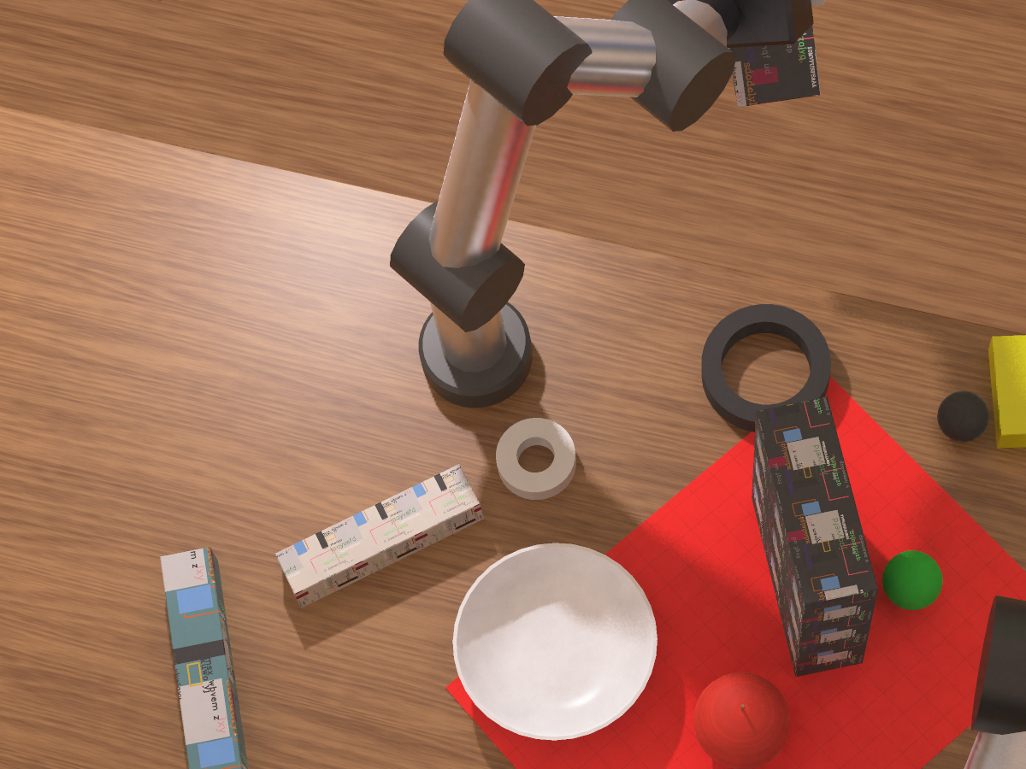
Taking depth into account, the box at pixel (380, 536) and point (779, 77) are 1.7 feet apart.
The distance between the camera and the ball at pixel (912, 580) comes out to 6.6 feet.
Out of point (998, 313) and the box at pixel (380, 536), closest to the camera is the box at pixel (380, 536).
Point (168, 618) is at a depth of 6.7 feet.
Point (816, 20) appears at a camera distance of 9.9 feet.
Measured point to point, the ball at pixel (912, 580) and point (428, 688) are 1.3 feet apart.
The distance between the lens and point (779, 77) is 6.8 feet.
In this photo, of point (422, 176) and point (428, 688), the one closer to the camera is point (428, 688).
